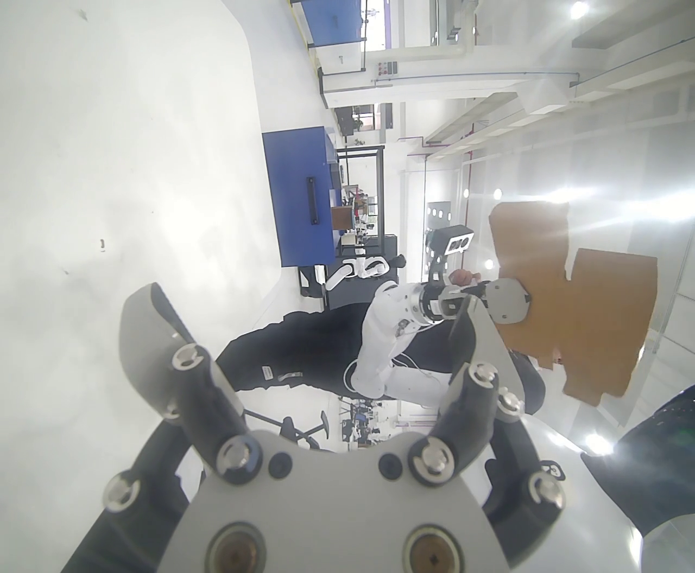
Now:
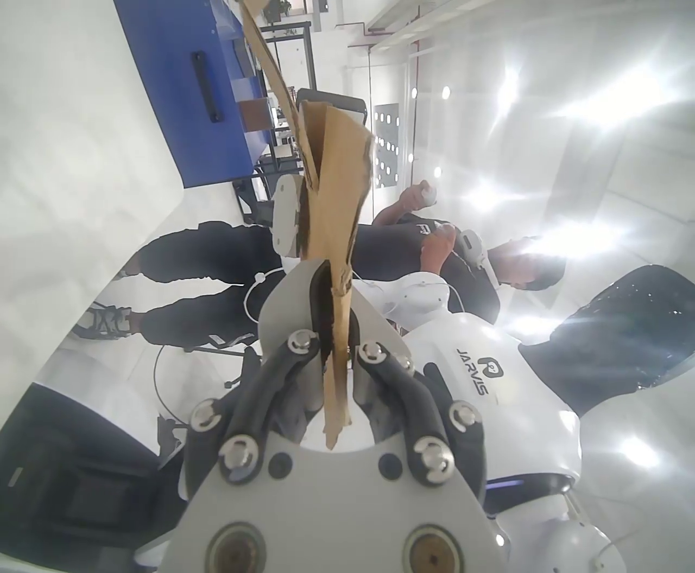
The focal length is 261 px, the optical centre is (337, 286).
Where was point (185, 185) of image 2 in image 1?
[282, 265]
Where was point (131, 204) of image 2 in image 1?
[252, 284]
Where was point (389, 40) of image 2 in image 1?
[445, 150]
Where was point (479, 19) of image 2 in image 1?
[530, 133]
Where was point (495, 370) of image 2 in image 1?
[557, 473]
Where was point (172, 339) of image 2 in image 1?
hidden
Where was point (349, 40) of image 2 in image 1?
[409, 150]
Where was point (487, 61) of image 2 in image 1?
[538, 168]
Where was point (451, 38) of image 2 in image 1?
[503, 149]
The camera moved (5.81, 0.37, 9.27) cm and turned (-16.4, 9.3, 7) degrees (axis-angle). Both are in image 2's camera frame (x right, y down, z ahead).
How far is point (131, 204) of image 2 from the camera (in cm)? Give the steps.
Same point in image 1: (252, 284)
Lens distortion: too large to triangulate
Depth ≈ 40.8 cm
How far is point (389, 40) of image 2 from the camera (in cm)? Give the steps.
Same point in image 1: (445, 150)
Lens distortion: too large to triangulate
Depth ≈ 601.7 cm
